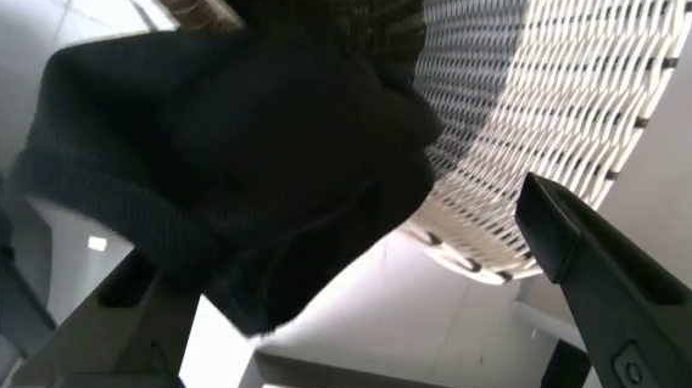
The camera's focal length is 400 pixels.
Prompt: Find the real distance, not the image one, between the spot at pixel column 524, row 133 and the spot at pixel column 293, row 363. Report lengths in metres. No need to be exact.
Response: 0.57 m

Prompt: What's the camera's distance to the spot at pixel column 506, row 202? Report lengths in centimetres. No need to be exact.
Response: 33 cm

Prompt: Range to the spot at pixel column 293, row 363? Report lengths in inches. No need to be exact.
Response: 28 in

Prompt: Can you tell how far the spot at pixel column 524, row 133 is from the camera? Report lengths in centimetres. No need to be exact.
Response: 35 cm

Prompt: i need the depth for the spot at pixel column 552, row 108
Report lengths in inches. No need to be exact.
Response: 13 in

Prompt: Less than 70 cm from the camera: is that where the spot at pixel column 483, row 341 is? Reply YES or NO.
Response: NO

